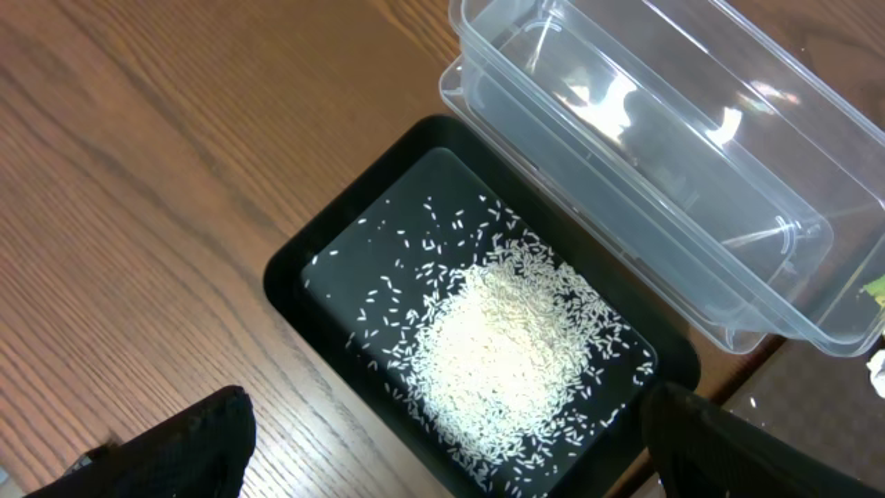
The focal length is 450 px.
sideways alignment to the black tray at pixel (437, 170) (m; use signs: + is right)	-0.007
end effector advance needed to reach the black tray at pixel (437, 170) (m)	0.279
